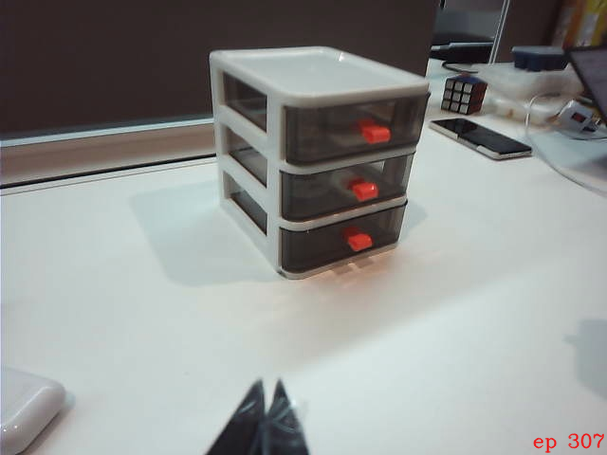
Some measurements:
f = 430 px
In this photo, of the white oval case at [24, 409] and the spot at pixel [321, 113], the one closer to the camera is the white oval case at [24, 409].
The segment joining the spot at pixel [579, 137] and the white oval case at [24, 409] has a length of 0.853 m.
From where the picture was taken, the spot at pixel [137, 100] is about 0.629 m away.
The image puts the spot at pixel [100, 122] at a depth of 0.621 m.
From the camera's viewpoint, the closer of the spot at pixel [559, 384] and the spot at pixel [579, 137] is the spot at pixel [559, 384].
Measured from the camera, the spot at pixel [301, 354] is 0.300 m away.
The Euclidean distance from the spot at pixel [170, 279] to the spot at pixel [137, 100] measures 0.375 m.
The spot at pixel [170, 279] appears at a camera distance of 0.364 m.
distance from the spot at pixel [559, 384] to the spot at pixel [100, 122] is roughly 0.629 m
